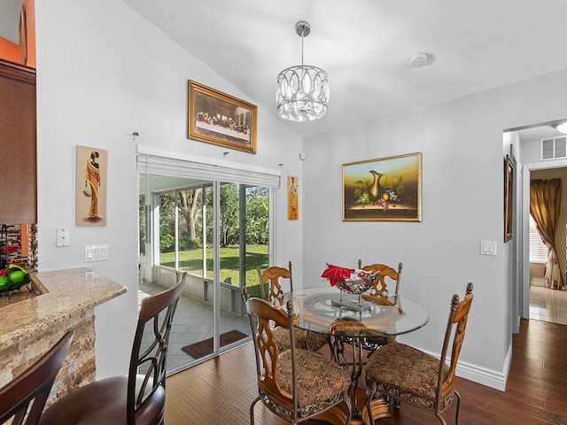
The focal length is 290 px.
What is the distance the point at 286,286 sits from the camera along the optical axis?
3830 millimetres

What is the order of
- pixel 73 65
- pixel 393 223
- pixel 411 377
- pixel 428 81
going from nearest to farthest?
1. pixel 411 377
2. pixel 73 65
3. pixel 428 81
4. pixel 393 223

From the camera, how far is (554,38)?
2.00 meters

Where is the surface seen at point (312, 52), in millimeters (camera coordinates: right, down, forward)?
(253, -1403, 2521)

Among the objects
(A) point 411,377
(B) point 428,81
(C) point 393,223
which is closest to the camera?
(A) point 411,377

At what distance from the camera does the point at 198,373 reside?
2717 mm

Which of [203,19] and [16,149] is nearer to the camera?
[16,149]

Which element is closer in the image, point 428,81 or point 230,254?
point 428,81

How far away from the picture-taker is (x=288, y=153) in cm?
386

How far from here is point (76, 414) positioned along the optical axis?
41.3 inches

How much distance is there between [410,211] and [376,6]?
1.87 meters

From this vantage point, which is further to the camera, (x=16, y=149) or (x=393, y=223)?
(x=393, y=223)

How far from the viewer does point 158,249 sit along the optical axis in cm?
272

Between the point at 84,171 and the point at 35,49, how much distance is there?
2.84ft

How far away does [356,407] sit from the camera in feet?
6.75

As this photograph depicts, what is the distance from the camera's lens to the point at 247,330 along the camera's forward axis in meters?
3.39

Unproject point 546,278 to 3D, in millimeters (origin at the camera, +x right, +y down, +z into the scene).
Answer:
(5254, 1320, 5746)

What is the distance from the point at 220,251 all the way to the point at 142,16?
2.31 metres

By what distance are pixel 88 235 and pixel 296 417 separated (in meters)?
1.94

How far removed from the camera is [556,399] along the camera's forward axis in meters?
2.28

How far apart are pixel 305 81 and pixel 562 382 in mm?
3357

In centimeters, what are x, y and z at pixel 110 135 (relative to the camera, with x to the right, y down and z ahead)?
(-141, -63, 233)

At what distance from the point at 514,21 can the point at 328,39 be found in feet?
4.13
